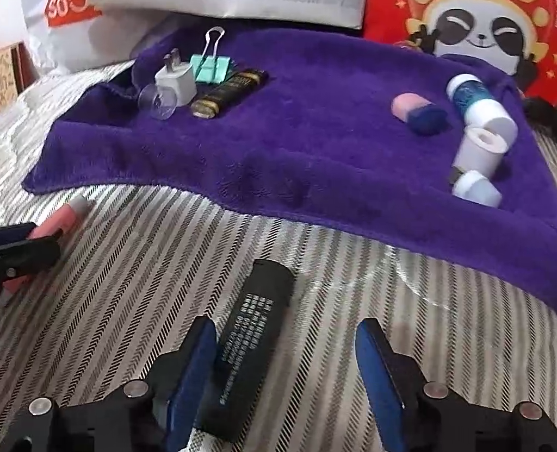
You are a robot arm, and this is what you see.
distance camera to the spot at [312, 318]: 14 cm
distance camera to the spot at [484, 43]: 24 cm
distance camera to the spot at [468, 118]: 22 cm
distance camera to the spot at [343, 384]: 12 cm
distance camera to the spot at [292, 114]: 24 cm
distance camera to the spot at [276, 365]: 13 cm
